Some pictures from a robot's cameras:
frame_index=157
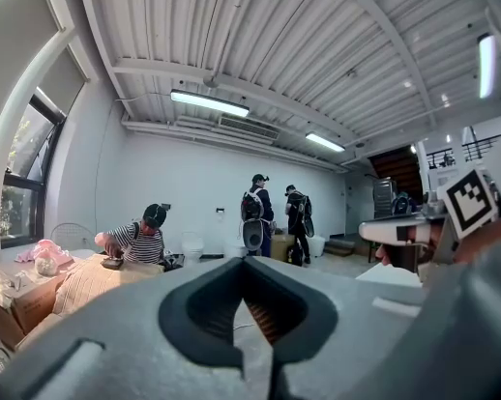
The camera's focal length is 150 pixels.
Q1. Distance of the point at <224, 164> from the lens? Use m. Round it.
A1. 3.3 m.

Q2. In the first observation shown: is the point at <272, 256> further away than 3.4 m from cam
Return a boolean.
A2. False

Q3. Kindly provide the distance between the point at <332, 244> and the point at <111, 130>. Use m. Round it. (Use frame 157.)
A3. 5.9 m.

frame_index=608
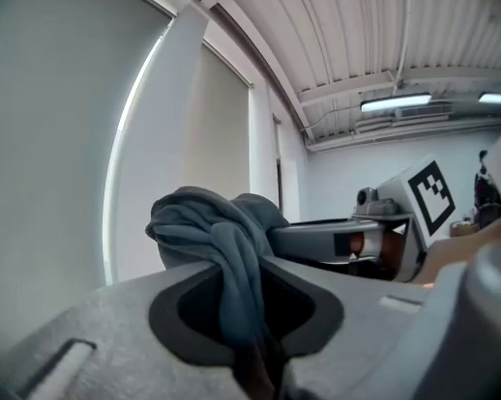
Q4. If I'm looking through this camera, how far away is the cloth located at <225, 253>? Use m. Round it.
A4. 0.1 m.

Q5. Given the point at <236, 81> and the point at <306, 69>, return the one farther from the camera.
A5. The point at <306, 69>.

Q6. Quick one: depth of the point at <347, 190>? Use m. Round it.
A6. 2.9 m.

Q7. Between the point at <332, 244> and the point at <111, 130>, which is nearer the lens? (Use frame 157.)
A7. The point at <111, 130>.

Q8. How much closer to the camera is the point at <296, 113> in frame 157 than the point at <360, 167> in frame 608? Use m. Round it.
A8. 0.6 m.

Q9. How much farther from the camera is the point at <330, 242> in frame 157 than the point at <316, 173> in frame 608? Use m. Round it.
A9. 0.9 m.

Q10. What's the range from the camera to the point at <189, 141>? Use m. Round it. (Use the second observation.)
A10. 0.7 m.

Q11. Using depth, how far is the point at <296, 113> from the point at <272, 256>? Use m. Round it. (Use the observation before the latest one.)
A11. 2.6 m.

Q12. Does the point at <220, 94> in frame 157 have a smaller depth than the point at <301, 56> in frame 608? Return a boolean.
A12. False

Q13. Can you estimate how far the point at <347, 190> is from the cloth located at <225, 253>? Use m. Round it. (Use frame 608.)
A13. 3.5 m.

